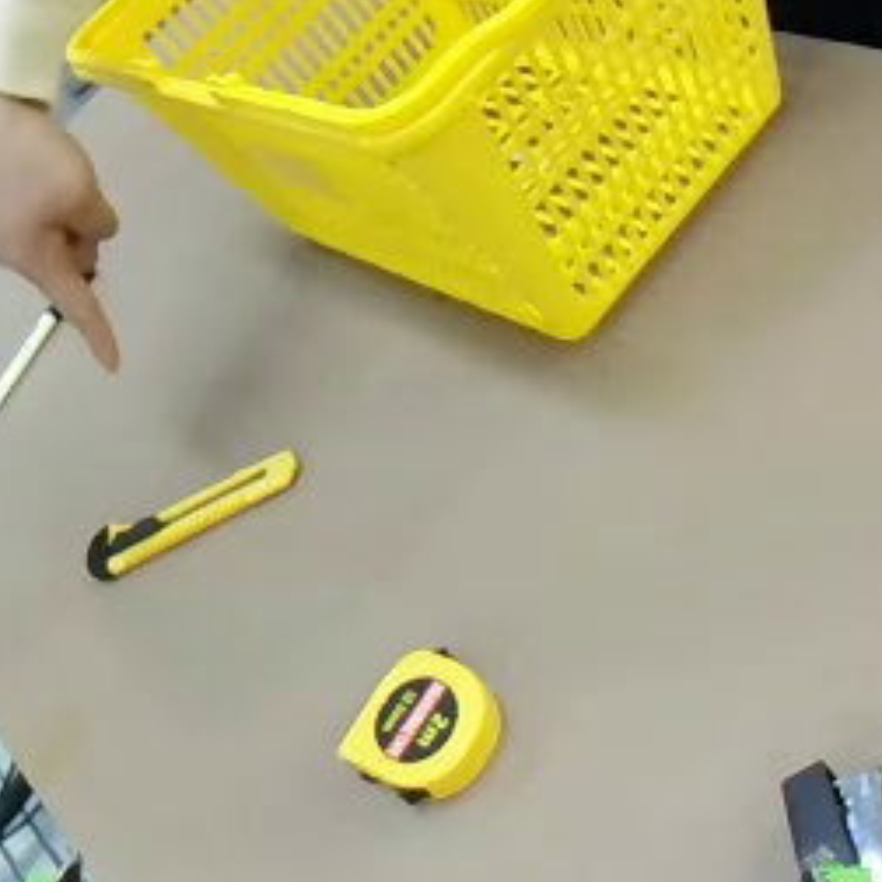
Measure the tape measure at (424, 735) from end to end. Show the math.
Physical size: about 5.8 cm
Edge pixels: (392, 786), (468, 668)
Size in the image = sqrt((468 - 392)^2 + (786 - 668)^2) = 140 px
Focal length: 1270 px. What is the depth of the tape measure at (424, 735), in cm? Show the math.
Distance = focal length * physical size / size in the image = 1270 * 5.8 / 140 = 52.6 cm
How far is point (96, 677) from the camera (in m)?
0.674
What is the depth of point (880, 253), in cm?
56.0
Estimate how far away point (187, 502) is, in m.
0.703
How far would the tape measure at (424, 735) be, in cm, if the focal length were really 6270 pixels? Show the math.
Distance = focal length * physical size / size in the image = 6270 * 5.8 / 140 = 259.8 cm
